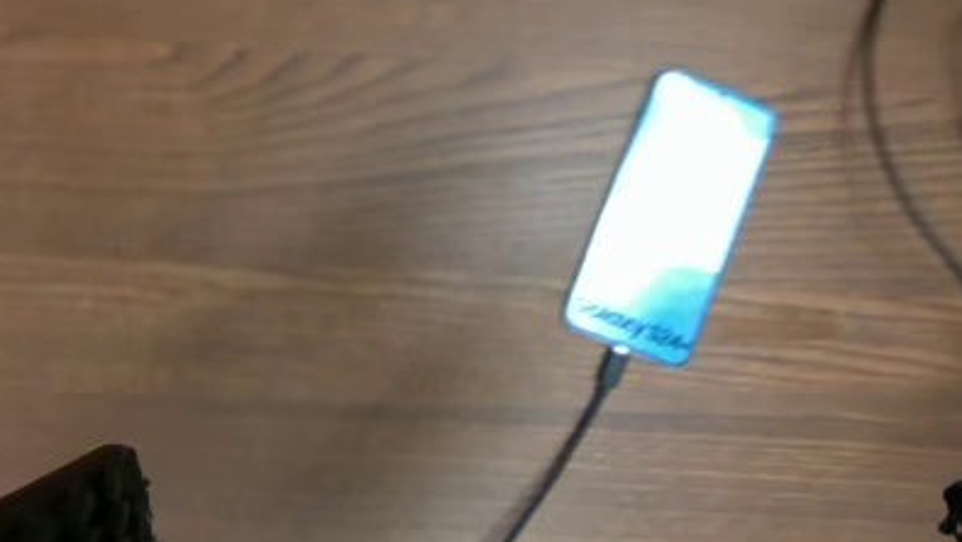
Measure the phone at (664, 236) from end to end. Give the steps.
True size ≈ 15.8 cm
Endpoints: (622, 347), (722, 88)
Size in pixels = √((722 − 622)² + (347 − 88)²) = 278 px
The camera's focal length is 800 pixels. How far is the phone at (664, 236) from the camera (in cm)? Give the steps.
Distance from the camera = focal length × true size / size in pixels = 800 × 15.8 / 278 = 45.5 cm
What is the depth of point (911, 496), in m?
0.460
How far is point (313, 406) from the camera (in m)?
0.432
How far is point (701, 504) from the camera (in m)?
0.449
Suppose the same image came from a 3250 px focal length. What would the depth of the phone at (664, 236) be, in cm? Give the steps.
Distance from the camera = focal length × true size / size in pixels = 3250 × 15.8 / 278 = 184.7 cm
